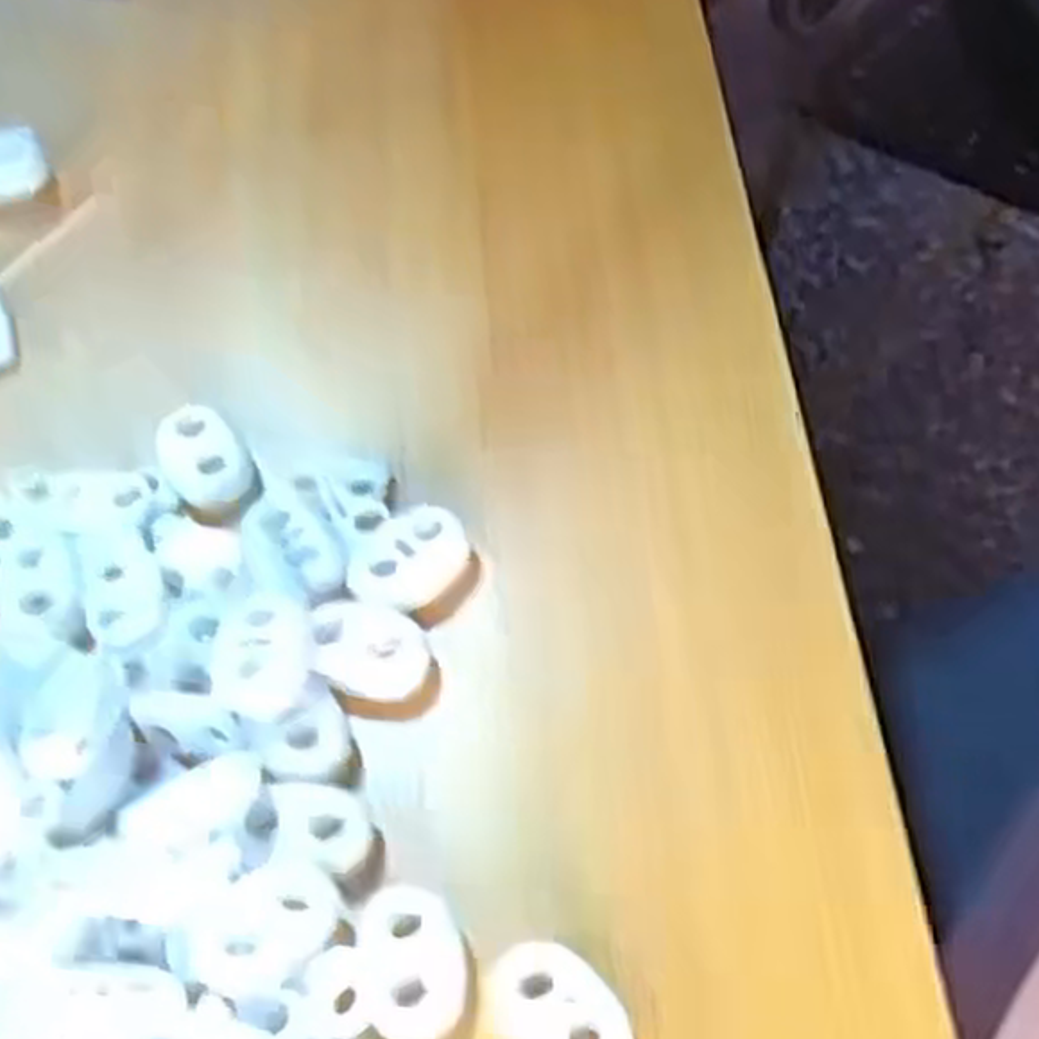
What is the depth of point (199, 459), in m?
0.25
